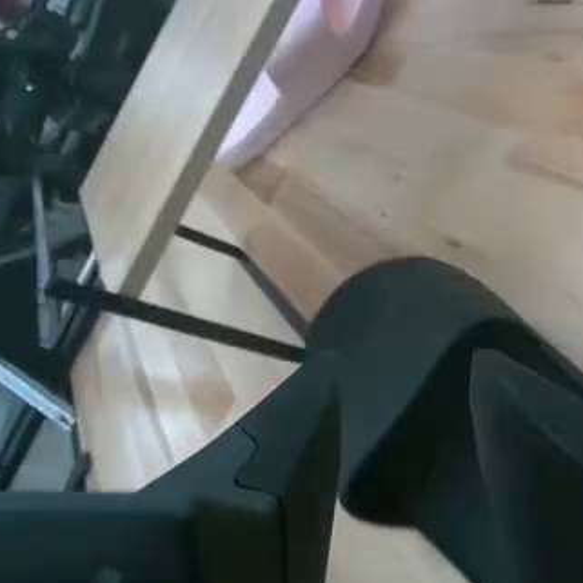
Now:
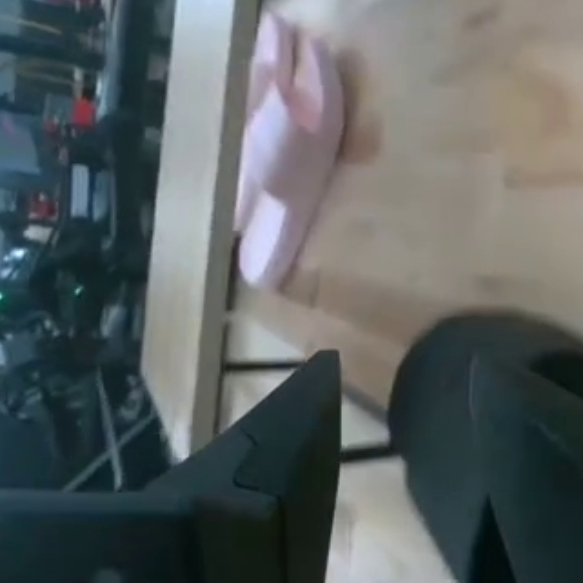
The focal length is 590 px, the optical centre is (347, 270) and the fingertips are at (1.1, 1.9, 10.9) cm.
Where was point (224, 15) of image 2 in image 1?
out of view
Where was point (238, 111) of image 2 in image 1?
out of view
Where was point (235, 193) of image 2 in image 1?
[257, 72]
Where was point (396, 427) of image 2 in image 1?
[314, 342]
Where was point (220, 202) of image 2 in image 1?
[240, 76]
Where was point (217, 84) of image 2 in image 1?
out of view
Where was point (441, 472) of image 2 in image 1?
[359, 391]
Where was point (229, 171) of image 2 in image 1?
[262, 46]
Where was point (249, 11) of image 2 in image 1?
out of view
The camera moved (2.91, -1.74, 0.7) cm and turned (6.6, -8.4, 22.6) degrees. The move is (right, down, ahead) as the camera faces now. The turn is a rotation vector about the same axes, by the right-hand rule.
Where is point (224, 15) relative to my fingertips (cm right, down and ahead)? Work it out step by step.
In image 1: out of view, so can't triangulate
Depth ≈ 30.1 cm
Right of the camera = (x - centre x) × depth / focal length = (224 - 347) × 30.1 / 590 = -6.3 cm
Down from the camera = (y - centre y) × depth / focal length = (15 - 270) × 30.1 / 590 = -13.0 cm
From the fingertips = (right, down, depth) - fingertips = (-6.3, -13.0, 30.1) - (1.1, 1.9, 10.9) = (-7.4, -14.9, 19.2) cm
Would closing now pinch that exact spot? no
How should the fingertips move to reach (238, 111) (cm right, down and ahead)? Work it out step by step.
In image 1: out of view, so can't triangulate
Depth ≈ 29.2 cm
Right of the camera = (x - centre x) × depth / focal length = (238 - 347) × 29.2 / 590 = -5.4 cm
Down from the camera = (y - centre y) × depth / focal length = (111 - 270) × 29.2 / 590 = -7.9 cm
From the fingertips = (right, down, depth) - fingertips = (-5.4, -7.9, 29.2) - (1.1, 1.9, 10.9) = (-6.5, -9.8, 18.3) cm
Would closing now pinch that exact spot? no
